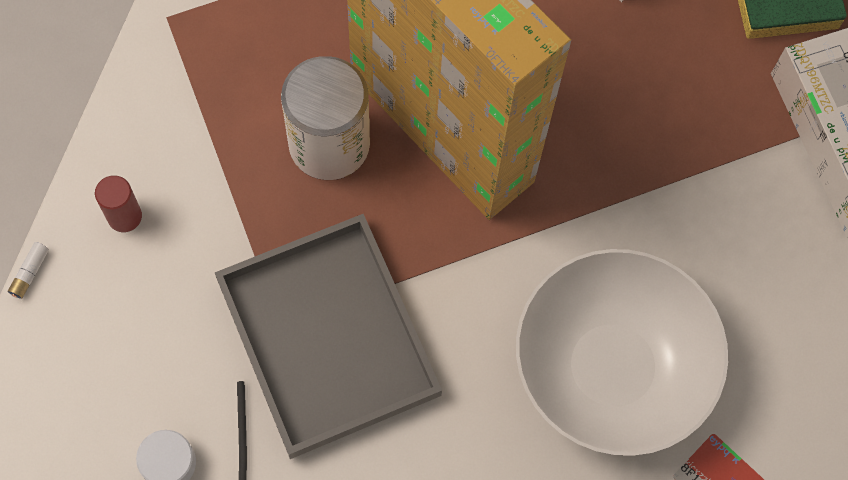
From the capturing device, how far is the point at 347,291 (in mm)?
1305

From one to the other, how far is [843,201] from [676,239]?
0.151 metres

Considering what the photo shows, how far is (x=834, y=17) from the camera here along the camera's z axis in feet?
4.530

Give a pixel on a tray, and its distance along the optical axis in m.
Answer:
[327, 335], 1.292 m

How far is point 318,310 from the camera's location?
4.262 feet

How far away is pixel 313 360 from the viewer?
50.56 inches

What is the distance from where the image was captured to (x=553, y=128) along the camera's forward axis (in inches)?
53.73

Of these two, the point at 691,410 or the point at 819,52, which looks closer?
the point at 691,410

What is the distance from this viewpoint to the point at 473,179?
1.289 m

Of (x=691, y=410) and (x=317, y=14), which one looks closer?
(x=691, y=410)

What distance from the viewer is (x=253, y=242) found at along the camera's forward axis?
4.335 ft

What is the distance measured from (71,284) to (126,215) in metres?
0.082

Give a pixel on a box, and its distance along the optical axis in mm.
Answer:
(465,85), 1146 mm

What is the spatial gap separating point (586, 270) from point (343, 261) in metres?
0.215

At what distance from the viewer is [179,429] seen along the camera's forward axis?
4.159 ft

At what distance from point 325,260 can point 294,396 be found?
0.126m

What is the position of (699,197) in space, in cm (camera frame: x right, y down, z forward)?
(25.1, -3.9, 134.9)

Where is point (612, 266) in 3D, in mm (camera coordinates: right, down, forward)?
(163, 23, 1285)
